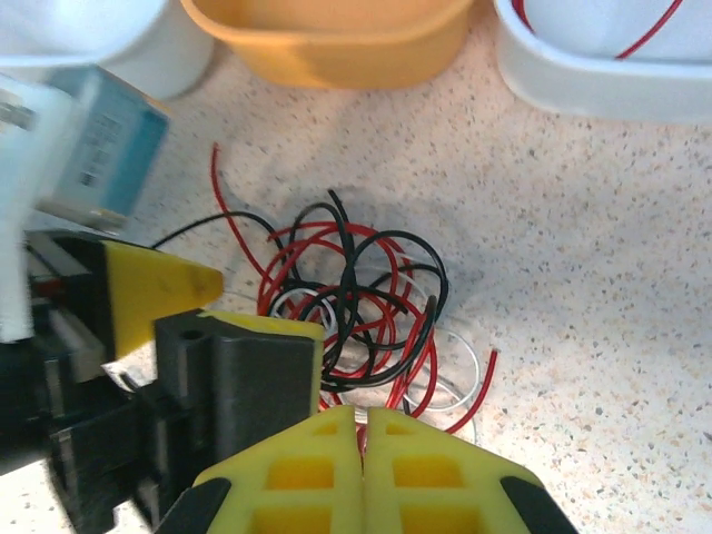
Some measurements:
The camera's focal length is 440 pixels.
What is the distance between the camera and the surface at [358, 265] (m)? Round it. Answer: Roughly 0.25 metres.
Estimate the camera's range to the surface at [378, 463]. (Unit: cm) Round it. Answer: About 7 centimetres.
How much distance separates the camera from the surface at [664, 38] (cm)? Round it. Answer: Depth: 24 centimetres.
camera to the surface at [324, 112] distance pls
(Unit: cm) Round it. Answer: It's about 27 centimetres away.
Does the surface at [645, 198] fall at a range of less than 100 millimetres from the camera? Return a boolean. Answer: False
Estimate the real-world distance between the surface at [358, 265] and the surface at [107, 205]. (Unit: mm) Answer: ~146 millimetres
